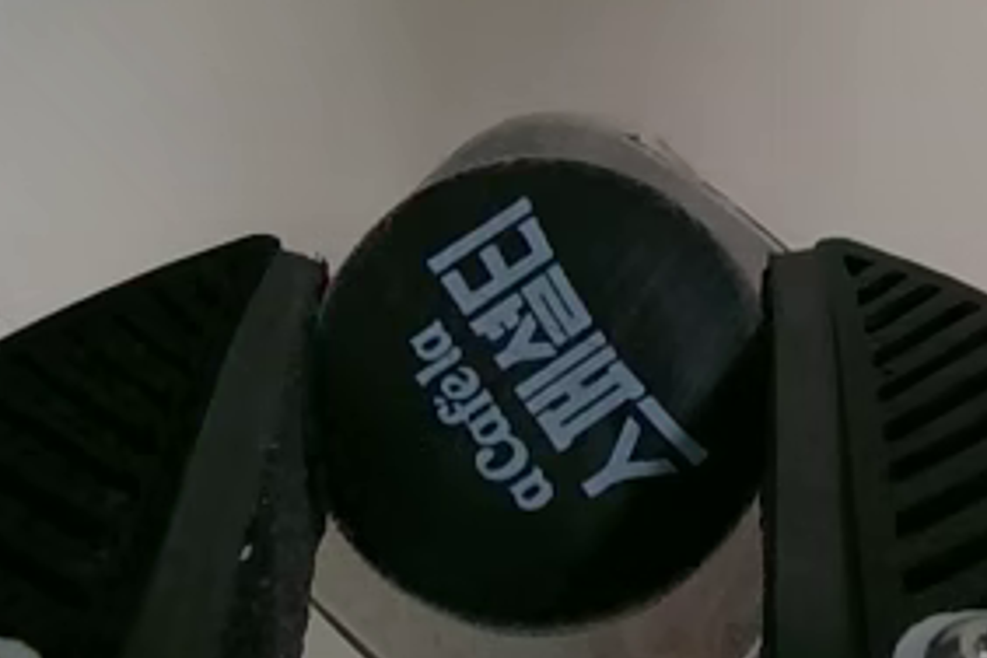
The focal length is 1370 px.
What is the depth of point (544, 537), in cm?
11.3
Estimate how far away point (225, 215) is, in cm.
29.3
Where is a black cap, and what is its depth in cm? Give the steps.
Position in the image: (540, 358)
Endpoints: (542, 162), (542, 628)
Span in the image = 628 − 162 = 466 px
Real span ≈ 3.9 cm
Depth = focal length × real span / span in the image = 1370 × 3.9 / 466 = 11.5 cm
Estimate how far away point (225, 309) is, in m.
0.11
